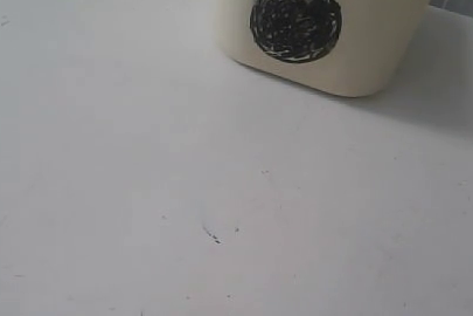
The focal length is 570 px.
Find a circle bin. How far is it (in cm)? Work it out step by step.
Location: (333, 33)
Opposite edges: (216, 35), (411, 35)
Size in the image = 411 - 216 = 195 px
Actual size ≈ 15.1 cm
Distance = focal length × actual size / size in the image = 570 × 15.1 / 195 = 44.1 cm
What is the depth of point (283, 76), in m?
0.466
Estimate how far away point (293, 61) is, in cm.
45.1
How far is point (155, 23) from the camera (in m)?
0.495
